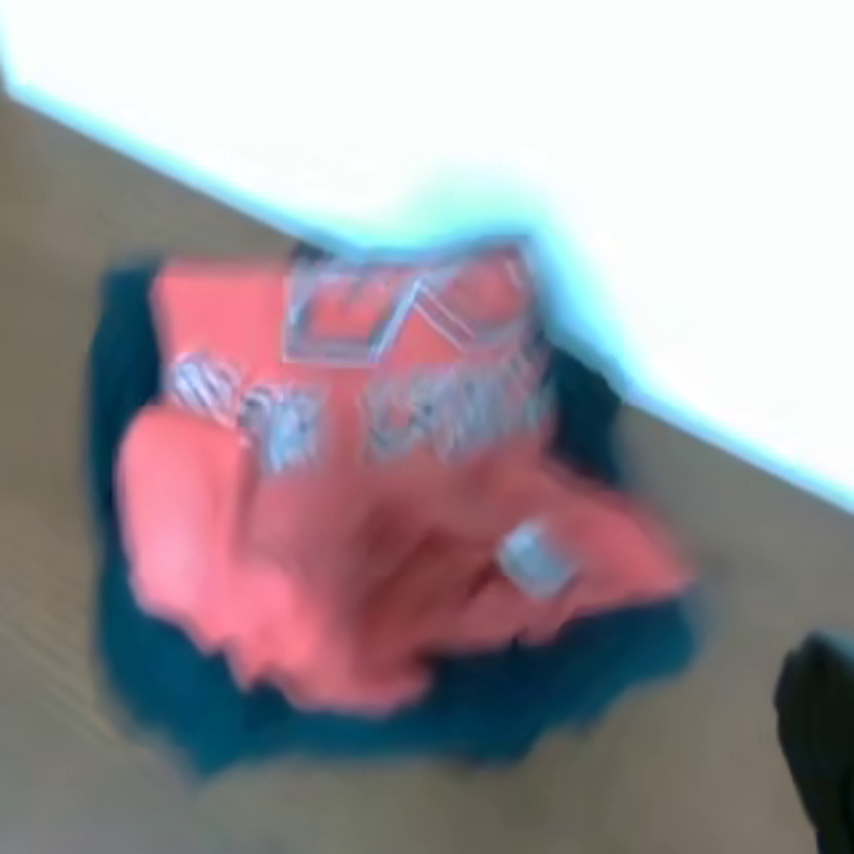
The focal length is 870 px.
sideways move to the navy garment at (513, 692) (cm) = right: 6
the navy garment at (513, 692) vert. offset from the gripper axis, wrist cam (cm) = down: 23
